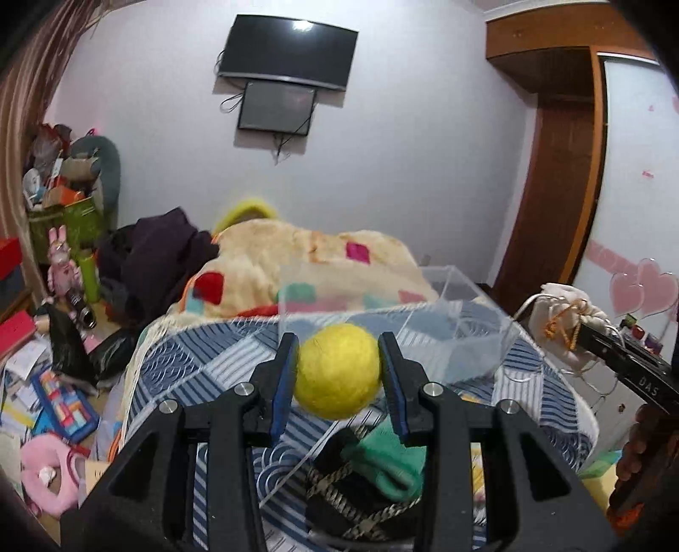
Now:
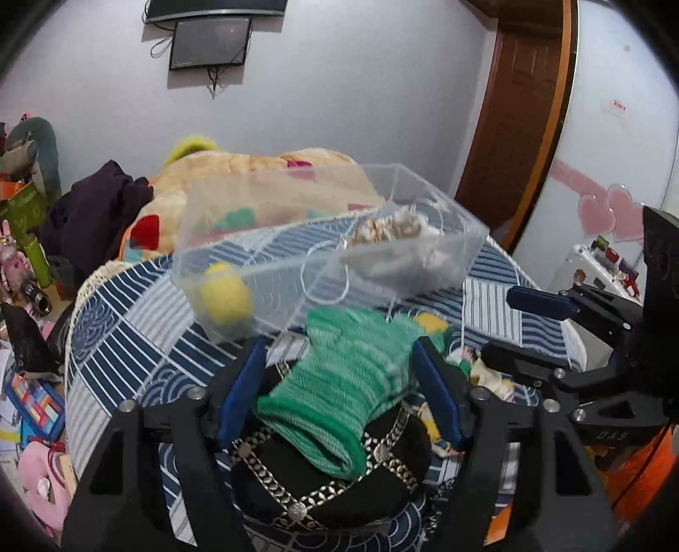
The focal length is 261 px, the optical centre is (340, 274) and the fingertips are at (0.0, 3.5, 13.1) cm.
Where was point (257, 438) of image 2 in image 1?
[337, 475]
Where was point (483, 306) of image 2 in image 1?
[510, 391]
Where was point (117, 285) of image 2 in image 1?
[196, 337]
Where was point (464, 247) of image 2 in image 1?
[500, 342]
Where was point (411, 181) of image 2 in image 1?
[461, 282]
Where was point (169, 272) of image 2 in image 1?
[250, 336]
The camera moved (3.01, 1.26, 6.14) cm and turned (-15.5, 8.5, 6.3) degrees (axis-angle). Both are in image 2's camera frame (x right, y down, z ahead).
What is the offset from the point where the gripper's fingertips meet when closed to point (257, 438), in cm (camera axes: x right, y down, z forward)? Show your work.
Same point in image 1: (337, 475)
Lens distortion: too large to triangulate
Depth by eye ≈ 11.4 cm
Right of the camera ≈ -4.4 cm
Down from the camera ≈ 8.7 cm
Offset = (right, down, depth) - fingertips = (-4.4, 8.7, 11.4) - (0.0, 3.5, 13.1) = (-4.4, 5.2, -1.7) cm
Between the fingers? no
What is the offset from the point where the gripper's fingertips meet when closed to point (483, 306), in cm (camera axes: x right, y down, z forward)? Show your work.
Same point in image 1: (510, 391)
Lens distortion: too large to triangulate
Depth by eye ≈ 25.0 cm
Right of the camera ≈ 15.4 cm
Down from the camera ≈ 3.4 cm
Offset = (right, down, depth) - fingertips = (15.4, 3.4, 25.0) - (0.0, 3.5, 13.1) = (15.4, -0.1, 11.9) cm
Between the fingers? no
